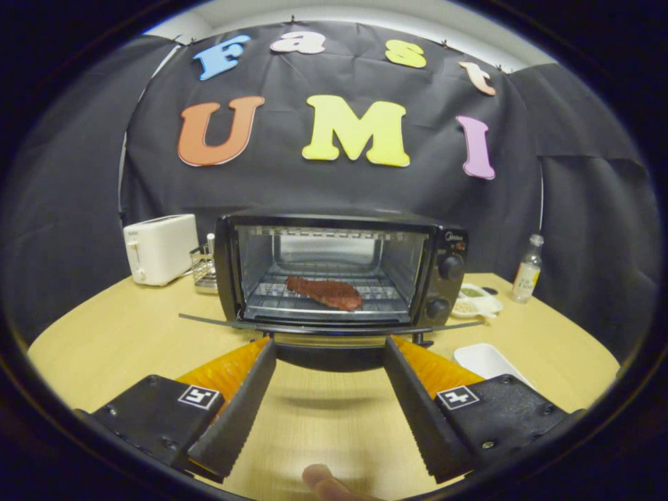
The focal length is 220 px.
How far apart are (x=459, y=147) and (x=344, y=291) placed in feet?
2.396

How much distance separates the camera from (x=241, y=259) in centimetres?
28.3

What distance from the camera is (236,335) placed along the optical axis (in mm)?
295

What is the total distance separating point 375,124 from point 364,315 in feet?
2.218

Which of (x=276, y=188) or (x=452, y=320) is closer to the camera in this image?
(x=452, y=320)

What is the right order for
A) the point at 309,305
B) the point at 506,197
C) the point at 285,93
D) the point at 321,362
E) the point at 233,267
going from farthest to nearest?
the point at 506,197, the point at 285,93, the point at 309,305, the point at 233,267, the point at 321,362

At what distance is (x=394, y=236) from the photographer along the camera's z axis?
28.2cm

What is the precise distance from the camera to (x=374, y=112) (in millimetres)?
619

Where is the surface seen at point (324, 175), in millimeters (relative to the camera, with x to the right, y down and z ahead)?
(-28, -261, 646)

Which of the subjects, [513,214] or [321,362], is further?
[513,214]

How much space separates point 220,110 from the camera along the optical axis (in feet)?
1.812

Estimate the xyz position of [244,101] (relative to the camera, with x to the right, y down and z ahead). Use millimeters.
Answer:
(-308, -595, 556)

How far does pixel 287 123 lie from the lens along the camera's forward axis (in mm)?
600

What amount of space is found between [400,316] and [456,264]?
0.121 meters

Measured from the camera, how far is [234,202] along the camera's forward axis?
0.634 meters

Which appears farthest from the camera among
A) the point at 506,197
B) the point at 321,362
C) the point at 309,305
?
the point at 506,197

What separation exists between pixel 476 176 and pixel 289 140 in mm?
670

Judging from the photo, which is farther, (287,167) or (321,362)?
(287,167)

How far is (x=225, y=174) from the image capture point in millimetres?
612

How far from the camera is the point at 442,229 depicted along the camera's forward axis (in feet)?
0.856

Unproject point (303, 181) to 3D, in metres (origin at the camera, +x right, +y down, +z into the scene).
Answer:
(-0.093, -0.238, 0.644)

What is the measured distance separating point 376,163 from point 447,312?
1.832 feet

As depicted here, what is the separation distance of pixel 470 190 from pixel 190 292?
924 mm
